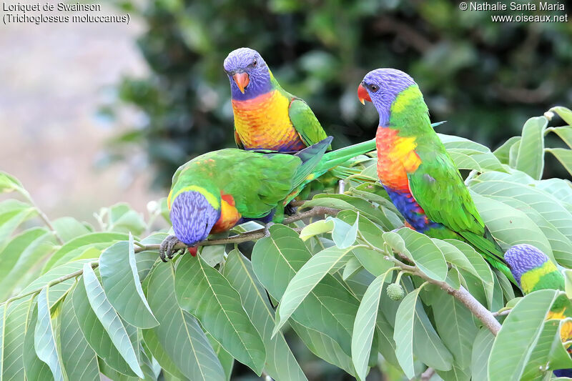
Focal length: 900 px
Tell me how far into the scene the rainbow lorikeet at 243,188 sits, measured from the camera. Tell me briefly.
=> The z-distance from the camera to the rainbow lorikeet at 243,188 is 35.7 in.
The rainbow lorikeet at 243,188 and pixel 22,254: distance? Tell me briefly.
=> The real-world distance between the rainbow lorikeet at 243,188 and pixel 22,254 is approximately 9.6 in.
Pixel 188,209 is how far from the camera? Tell me briefly.
=> Pixel 188,209 sits 32.9 in from the camera.
Find the distance between pixel 22,254 and the camera. Tell me briefly.
=> The distance from the camera to pixel 22,254 is 37.0 in.
How far from the camera would you say pixel 252,297 is? Tell me briefly.
=> The range from the camera to pixel 252,297 is 30.7 in.
Depth of pixel 386,114 from the viewer? Tell me briefly.
=> Pixel 386,114 sits 34.0 in from the camera.
Using depth, how far is pixel 252,297 from pixel 386,114? Tell me briefly.
=> The Euclidean distance from pixel 252,297 to pixel 386,114 measures 8.9 in.
